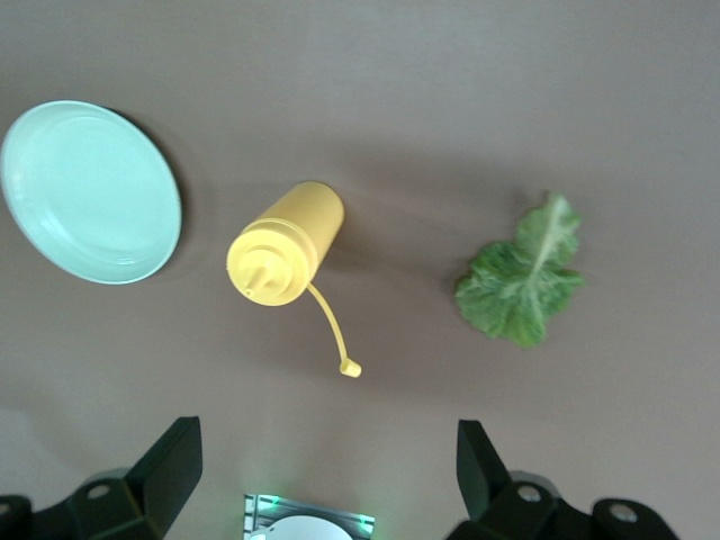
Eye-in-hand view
Is the spot at pixel 583,303 further away from the camera than the spot at pixel 341,415? (Y/N)
=> N.
What depth does the camera see the spot at pixel 636,362 at? Use a full sentence.
=> The spot at pixel 636,362 appears at a camera distance of 0.493 meters.
Compare the depth of the spot at pixel 227,501 and the spot at pixel 264,266; which is closer to the camera? Use a full sentence.
=> Comparing how far the spot at pixel 227,501 and the spot at pixel 264,266 are from the camera, the nearer is the spot at pixel 264,266.
I need to know if the spot at pixel 638,178 is closer than 0.78 meters to the camera. (Y/N)
=> Y.
what's the real distance the spot at pixel 264,266 to the spot at pixel 638,178
Use a full sentence.
=> The spot at pixel 264,266 and the spot at pixel 638,178 are 0.363 meters apart.
How far is the spot at pixel 26,272 from where the picture was taken? Use a full sentence.
=> Measured from the camera, the spot at pixel 26,272 is 0.541 meters away.
